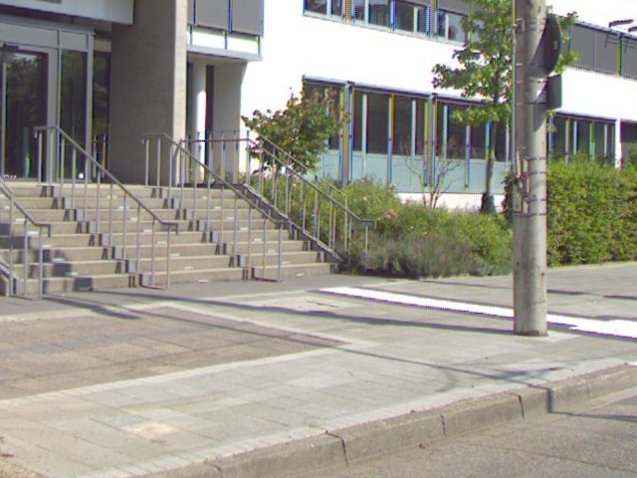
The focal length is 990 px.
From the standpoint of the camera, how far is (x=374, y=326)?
10148mm

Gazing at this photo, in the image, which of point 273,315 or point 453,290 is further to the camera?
point 453,290

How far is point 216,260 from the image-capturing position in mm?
14315

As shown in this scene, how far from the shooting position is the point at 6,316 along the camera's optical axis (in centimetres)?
943

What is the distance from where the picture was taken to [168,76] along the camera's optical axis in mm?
18503

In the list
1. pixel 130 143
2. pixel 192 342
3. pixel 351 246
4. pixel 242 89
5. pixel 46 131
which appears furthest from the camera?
pixel 242 89

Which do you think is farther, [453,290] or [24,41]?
[24,41]

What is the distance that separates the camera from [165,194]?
50.7 feet

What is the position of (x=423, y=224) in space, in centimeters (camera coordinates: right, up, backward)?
(167, 23, -1673)

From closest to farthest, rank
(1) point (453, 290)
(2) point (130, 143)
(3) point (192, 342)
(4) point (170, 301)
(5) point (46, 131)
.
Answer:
(3) point (192, 342) < (4) point (170, 301) < (1) point (453, 290) < (5) point (46, 131) < (2) point (130, 143)

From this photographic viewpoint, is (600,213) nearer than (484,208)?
No

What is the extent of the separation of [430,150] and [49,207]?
17557mm

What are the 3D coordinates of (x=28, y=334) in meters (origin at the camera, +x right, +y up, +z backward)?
(-2.61, -0.83, -8.67)

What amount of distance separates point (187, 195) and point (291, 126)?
3.79 metres

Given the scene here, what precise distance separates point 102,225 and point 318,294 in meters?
3.43

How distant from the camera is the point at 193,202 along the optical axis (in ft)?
52.3

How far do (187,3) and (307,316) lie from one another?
9670mm

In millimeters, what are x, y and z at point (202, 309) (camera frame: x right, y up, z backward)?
(-1266, -730, -10645)

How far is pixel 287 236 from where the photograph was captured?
1591cm

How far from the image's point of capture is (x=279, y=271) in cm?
1485

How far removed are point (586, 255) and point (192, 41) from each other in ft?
29.8

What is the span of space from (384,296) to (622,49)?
28.8 meters

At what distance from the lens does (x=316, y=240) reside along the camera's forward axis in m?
16.4
